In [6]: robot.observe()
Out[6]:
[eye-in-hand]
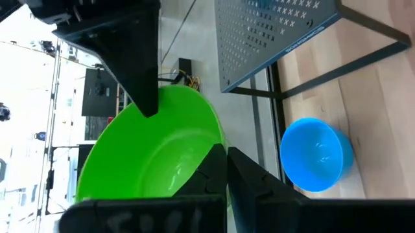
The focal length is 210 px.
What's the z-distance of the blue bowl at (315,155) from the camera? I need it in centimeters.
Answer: 37.5 cm
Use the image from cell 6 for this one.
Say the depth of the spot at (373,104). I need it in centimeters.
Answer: 29.6 cm
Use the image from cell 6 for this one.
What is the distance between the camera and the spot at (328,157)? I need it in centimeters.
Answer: 35.5 cm
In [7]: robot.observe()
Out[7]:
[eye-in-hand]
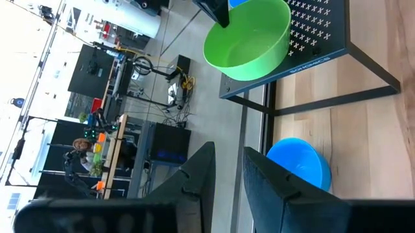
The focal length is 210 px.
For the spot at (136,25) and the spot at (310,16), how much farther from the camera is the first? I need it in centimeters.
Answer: 395.6 cm
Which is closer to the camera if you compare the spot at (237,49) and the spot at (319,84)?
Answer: the spot at (237,49)
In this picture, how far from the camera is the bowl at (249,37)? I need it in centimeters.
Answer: 31.7 cm
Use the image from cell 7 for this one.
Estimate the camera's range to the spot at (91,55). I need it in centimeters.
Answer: 282.0 cm
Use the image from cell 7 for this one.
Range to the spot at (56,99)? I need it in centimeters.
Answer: 353.9 cm
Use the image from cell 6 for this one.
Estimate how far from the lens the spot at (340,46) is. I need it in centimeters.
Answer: 34.4 cm
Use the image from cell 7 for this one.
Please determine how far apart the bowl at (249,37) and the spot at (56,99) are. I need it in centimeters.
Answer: 418.2 cm
